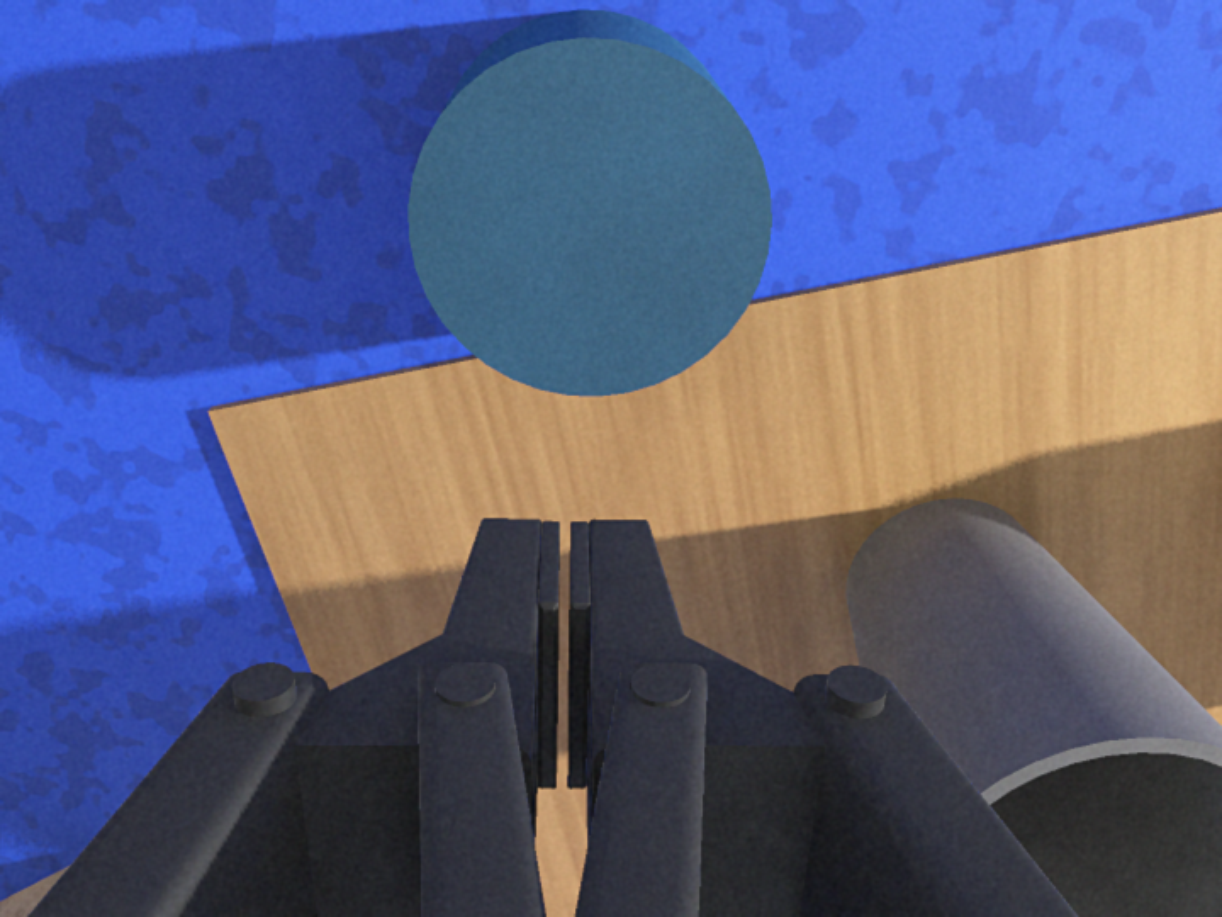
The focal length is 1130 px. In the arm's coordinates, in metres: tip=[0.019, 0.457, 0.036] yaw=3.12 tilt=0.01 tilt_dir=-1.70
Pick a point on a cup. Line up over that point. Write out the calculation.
Cup: pixel (1044, 707)
Where the gripper would land: (566, 320)
Offset right in the picture ≈ 0.079 m
Offset up in the picture ≈ -0.051 m
Picture right, in the arm's axes = (cos(yaw), sin(yaw)) = (cos(3.12), sin(3.12)) = (-1.000, 0.022)
Picture up, in the arm's axes = (-sin(yaw), cos(yaw)) = (-0.022, -1.000)
Move = offset right · picture right + offset up · picture up = 0.079 · (-1.000, 0.022) + (-0.051) · (-0.022, -1.000) = (-0.078, 0.053) m
Goal = tip + move = (0.019, 0.457) + (-0.078, 0.053) = (-0.059, 0.510) m
Distance to move = √((-0.078)² + 0.053²) = 0.094 m
Lined up to begin with (within 0.02 m)? 0.094 ≥ 0.02, so no
